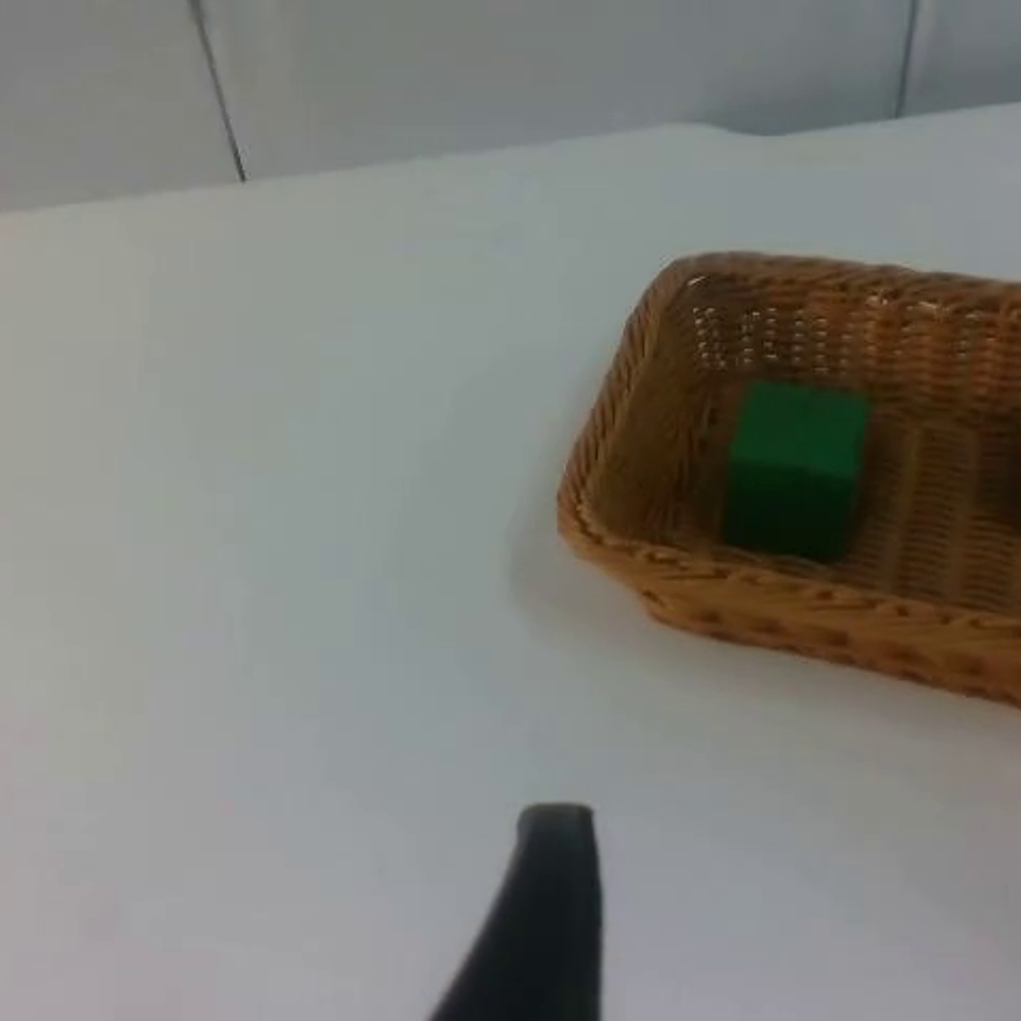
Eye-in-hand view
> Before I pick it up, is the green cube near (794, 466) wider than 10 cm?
no
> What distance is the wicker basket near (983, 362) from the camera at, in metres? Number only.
0.561
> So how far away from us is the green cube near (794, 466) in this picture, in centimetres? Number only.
49.3
